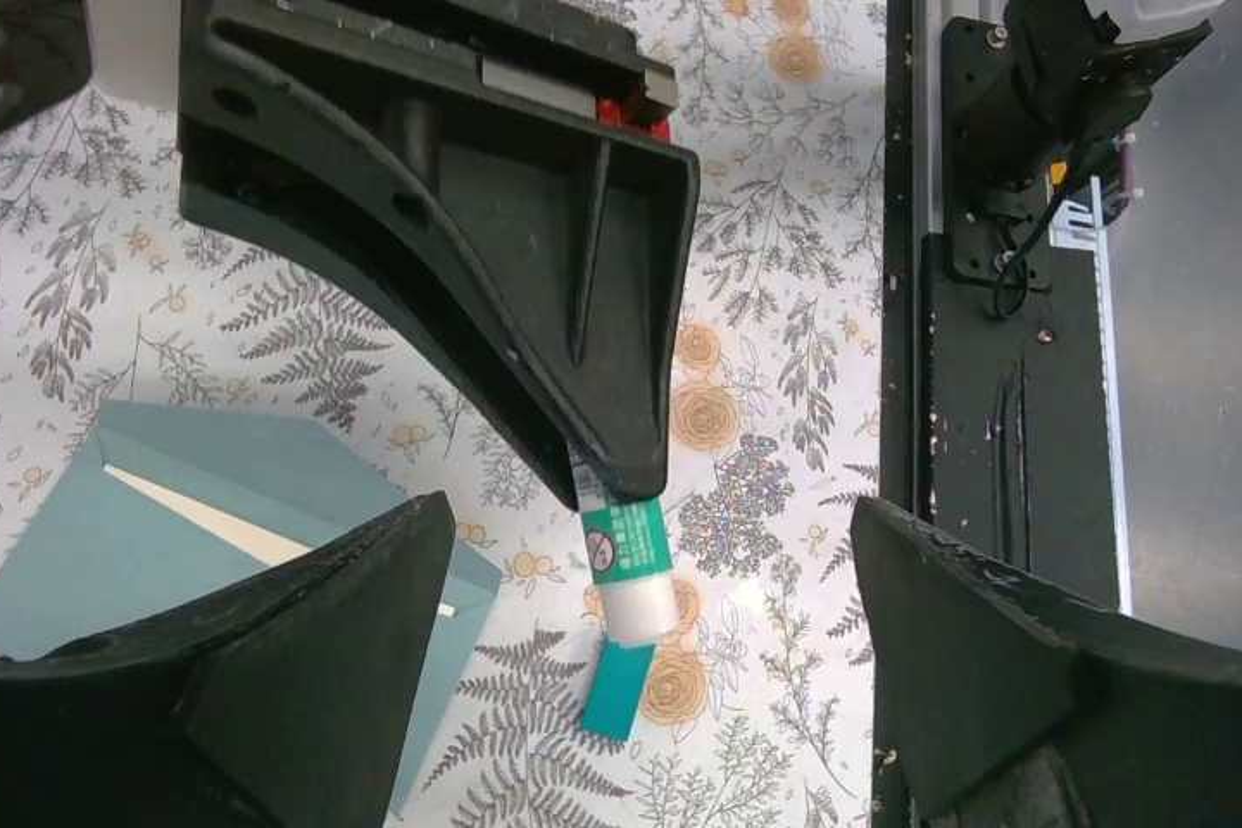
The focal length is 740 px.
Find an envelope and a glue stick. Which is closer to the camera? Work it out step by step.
Envelope: pixel (202, 492), depth ≈ 37.2 cm
Glue stick: pixel (628, 556), depth ≈ 16.8 cm
Depths: 16.8 < 37.2
Closer to the camera: glue stick
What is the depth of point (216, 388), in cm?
38.6
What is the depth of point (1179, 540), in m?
0.455
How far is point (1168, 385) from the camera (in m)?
0.480
